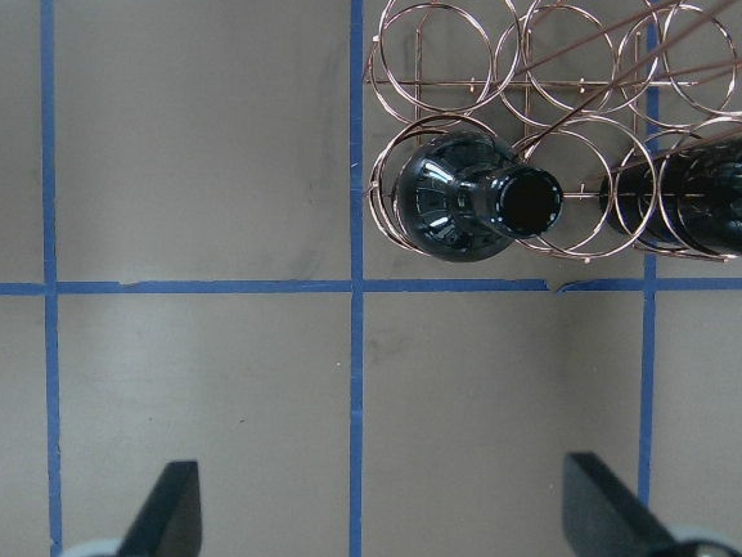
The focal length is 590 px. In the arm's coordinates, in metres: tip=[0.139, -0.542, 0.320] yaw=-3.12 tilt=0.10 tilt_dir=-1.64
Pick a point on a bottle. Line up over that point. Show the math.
Bottle: at (466, 198)
Spot straight below the gripper: (346, 325)
Offset right in the image ~ 0.052 m
Offset up in the image ~ 0.082 m
Image right, in the arm's axes = (cos(yaw), sin(yaw)) = (cos(-3.12), sin(-3.12)) = (-1.000, -0.022)
Image up, in the arm's axes = (-sin(yaw), cos(yaw)) = (0.022, -1.000)
Move = offset right * image right + offset up * image up = 0.052 * (-1.000, -0.022) + 0.082 * (0.022, -1.000) = (-0.050, -0.083) m
New position = tip + move = (0.139, -0.542) + (-0.050, -0.083) = (0.089, -0.625) m
Length of the move = sqrt((-0.050)**2 + (-0.083)**2) = 0.097 m
Lined up before moving (within 0.02 m)? 0.097 >= 0.02, so no
